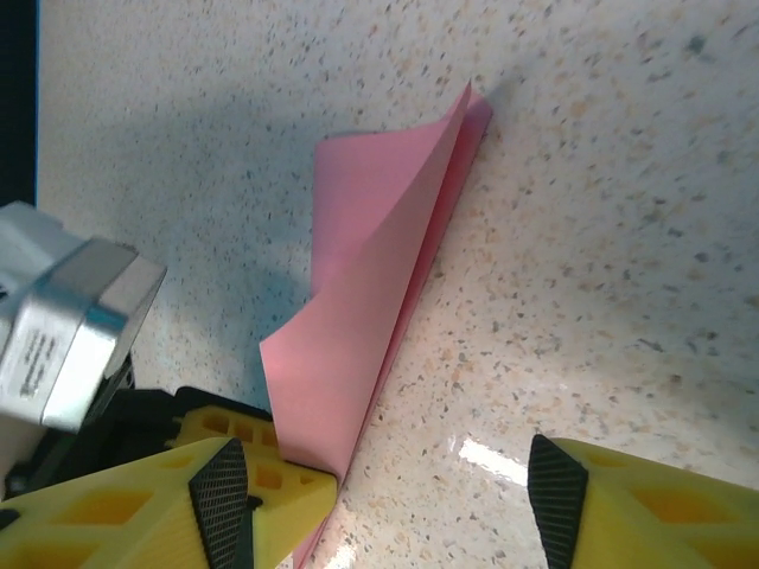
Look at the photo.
<question>how far up or down should you move the gripper, in its own frame, to line up on the pink-red paper seen at (386, 189)?
[A] 3.0cm down
[B] 3.0cm up</question>
<answer>[B] 3.0cm up</answer>
<question>How far should I advance the hand so its fingertips are level with the pink-red paper seen at (386, 189)?
[A] 2.8cm
[B] 9.9cm
[C] 1.5cm
[D] 5.2cm</question>
<answer>[B] 9.9cm</answer>
